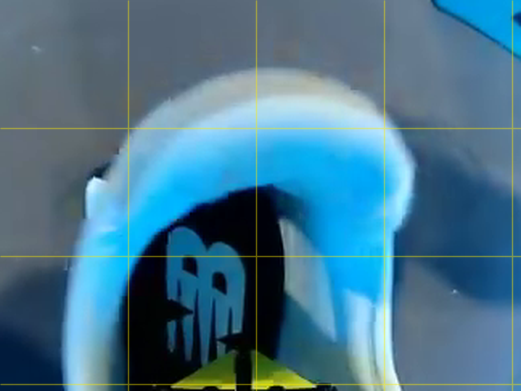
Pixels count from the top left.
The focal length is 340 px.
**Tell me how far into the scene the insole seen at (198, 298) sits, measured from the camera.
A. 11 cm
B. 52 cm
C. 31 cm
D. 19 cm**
A. 11 cm

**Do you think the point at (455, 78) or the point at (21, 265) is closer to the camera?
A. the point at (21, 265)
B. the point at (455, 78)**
A. the point at (21, 265)

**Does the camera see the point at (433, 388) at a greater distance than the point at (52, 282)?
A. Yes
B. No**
A. Yes

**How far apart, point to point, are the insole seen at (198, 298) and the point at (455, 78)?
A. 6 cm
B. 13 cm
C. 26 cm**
C. 26 cm

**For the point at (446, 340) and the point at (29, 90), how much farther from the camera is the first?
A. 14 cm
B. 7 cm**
B. 7 cm

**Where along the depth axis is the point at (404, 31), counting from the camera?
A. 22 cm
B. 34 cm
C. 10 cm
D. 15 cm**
A. 22 cm

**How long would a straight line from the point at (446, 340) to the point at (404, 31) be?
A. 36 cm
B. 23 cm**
B. 23 cm

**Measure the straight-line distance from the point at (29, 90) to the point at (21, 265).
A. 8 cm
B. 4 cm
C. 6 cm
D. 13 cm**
A. 8 cm

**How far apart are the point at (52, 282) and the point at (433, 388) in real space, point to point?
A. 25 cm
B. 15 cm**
A. 25 cm

